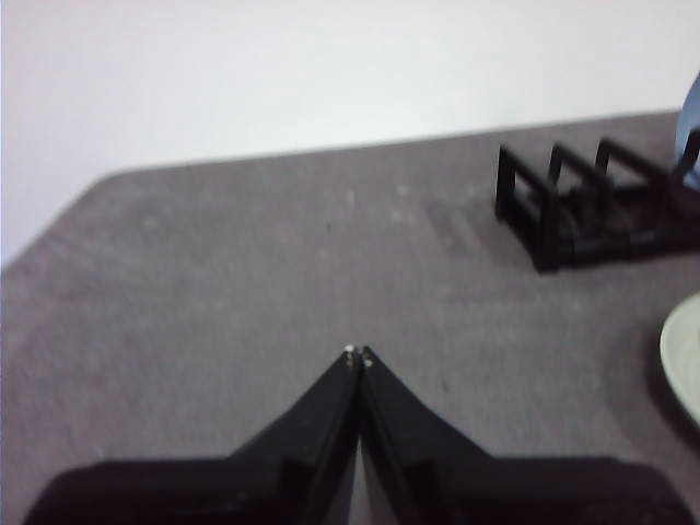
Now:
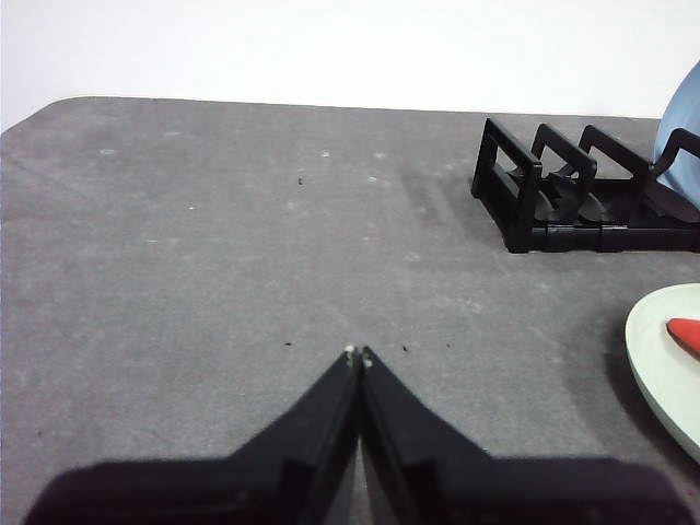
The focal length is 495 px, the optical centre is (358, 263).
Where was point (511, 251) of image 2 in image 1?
[540, 272]
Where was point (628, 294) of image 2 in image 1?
[663, 303]
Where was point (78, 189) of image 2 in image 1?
[128, 263]
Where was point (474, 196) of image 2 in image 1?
[498, 220]
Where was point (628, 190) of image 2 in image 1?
[651, 197]
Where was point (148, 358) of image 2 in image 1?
[207, 419]
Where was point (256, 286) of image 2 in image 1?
[298, 337]
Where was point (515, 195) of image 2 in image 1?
[537, 219]
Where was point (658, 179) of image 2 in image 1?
[685, 178]
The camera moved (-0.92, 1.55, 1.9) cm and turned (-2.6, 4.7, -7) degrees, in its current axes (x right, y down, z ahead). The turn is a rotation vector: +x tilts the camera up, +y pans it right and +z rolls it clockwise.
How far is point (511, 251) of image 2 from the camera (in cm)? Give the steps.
Match in image 1: (540, 272)
Lens distortion: small
With the camera's turn undone = (540, 272) rotated by (2.6, -4.7, 7) degrees = (494, 269)
Disparity in y = 269 − 251 = 18 px
Pixels from centre = 269 − 263 = 6 px
Depth = (focal length × move down − pixels from centre × move ahead) ÷ disparity = (495 × 1.55 − 6 × 1.9) ÷ 18 = (767.25 − 11.4) ÷ 18 = 755.85 ÷ 18 = 42.0 cm
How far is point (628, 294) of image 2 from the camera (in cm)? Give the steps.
Match in image 1: (663, 303)
Lens distortion: small
With the camera's turn undone = (663, 303) rotated by (2.6, -4.7, 7) degrees = (603, 312)
Disparity in x = 603 − 628 = -25 px
Pixels from centre = 603 − 358 = 245 px
Depth = (focal length × move right − pixels from centre × move ahead) ÷ disparity = (495 × (-0.92) − 245 × 1.9) ÷ (-25) = (-455.4 − 465.5) ÷ (-25) = -920.9 ÷ (-25) = 36.8 cm
